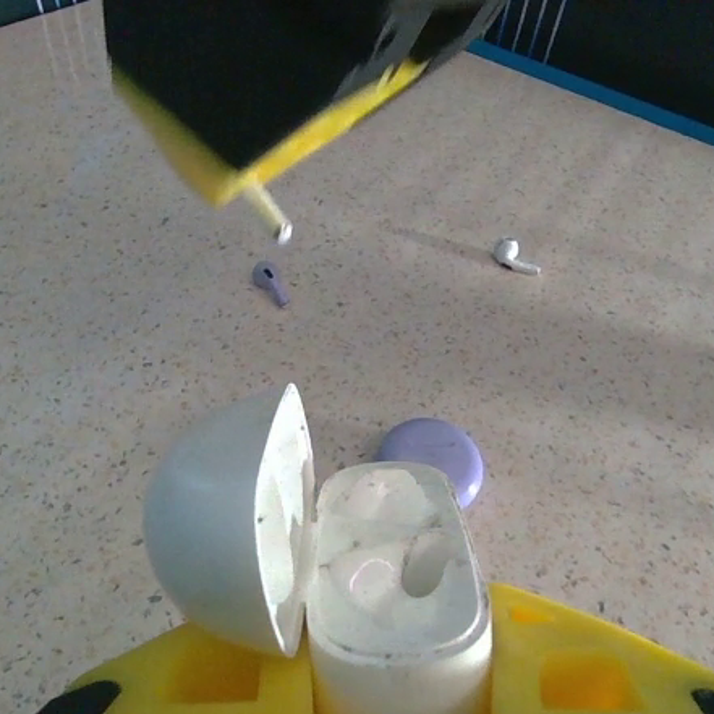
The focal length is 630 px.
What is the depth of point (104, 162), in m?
0.426
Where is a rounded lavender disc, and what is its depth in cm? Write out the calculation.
Position in the image: (425, 441)
Opposite edges: (392, 429), (481, 479)
Size in pixels = sqrt((481 - 392)^2 + (479 - 429)^2) = 102 px
Real size: about 4.7 cm
Depth = focal length * real size / size in pixels = 630 * 4.7 / 102 = 29.0 cm
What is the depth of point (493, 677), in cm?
6.5
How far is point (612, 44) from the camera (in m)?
0.616
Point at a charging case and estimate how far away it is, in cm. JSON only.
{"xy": [365, 567], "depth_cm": 7.4}
